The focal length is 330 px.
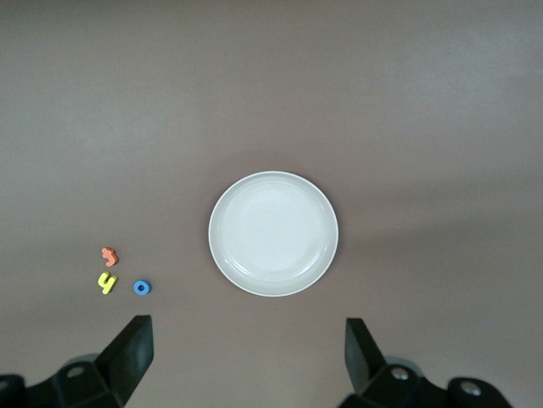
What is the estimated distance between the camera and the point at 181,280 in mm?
542

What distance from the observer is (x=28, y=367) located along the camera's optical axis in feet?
1.889

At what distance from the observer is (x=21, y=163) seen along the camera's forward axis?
51.2 centimetres

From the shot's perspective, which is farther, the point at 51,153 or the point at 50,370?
the point at 50,370

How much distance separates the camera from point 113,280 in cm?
53.7

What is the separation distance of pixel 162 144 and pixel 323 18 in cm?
30.1

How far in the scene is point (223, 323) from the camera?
554mm

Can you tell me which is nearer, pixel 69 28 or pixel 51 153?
pixel 69 28

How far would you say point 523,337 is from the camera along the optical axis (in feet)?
1.797

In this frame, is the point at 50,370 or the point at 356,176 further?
the point at 50,370

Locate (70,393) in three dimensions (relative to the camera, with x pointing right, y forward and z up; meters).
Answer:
(-0.060, 0.096, -0.055)

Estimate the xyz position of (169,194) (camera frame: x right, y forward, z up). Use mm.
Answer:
(-164, 517, 17)

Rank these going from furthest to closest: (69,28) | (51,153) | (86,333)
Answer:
1. (86,333)
2. (51,153)
3. (69,28)

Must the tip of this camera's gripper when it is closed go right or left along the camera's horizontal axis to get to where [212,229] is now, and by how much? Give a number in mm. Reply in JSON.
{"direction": "left", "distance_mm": 83}

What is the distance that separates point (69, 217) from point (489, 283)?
0.692m

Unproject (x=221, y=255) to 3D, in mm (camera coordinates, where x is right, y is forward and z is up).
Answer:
(-82, 519, -79)

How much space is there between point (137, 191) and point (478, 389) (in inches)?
20.05

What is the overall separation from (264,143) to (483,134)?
0.332 meters

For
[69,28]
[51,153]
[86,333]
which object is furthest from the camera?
[86,333]

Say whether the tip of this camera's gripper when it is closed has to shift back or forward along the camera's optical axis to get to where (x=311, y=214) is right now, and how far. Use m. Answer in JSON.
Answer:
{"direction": "forward", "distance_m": 0.351}

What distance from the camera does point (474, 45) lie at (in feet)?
1.545

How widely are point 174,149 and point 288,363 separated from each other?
1.330 feet

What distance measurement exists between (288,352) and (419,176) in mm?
362

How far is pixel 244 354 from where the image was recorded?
22.21 inches

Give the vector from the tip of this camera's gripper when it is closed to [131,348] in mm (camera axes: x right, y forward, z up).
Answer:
(-45, -36, 4)

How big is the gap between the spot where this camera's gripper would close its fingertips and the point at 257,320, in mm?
412

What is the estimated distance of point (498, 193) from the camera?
0.507m
